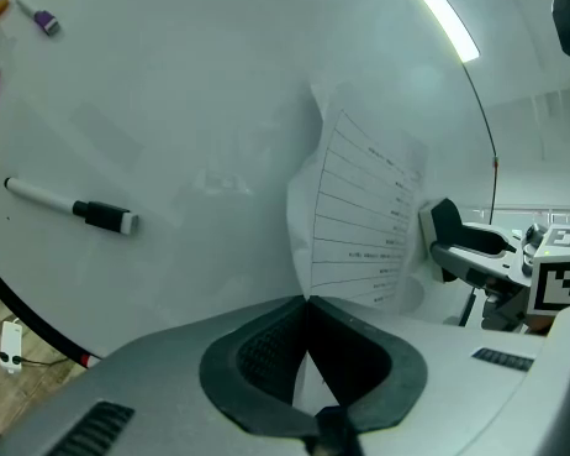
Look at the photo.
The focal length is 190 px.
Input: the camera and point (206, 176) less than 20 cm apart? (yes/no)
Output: yes
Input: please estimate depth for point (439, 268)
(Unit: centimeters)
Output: Point (439, 268) sits about 20.1 cm away.
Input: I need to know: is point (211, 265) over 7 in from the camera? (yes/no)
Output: no
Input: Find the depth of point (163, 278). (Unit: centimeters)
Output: Around 11.6 cm.
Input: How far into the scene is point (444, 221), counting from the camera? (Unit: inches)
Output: Roughly 7.8 in from the viewpoint.
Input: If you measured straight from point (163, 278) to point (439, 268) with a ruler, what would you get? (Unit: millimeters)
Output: About 300 mm.
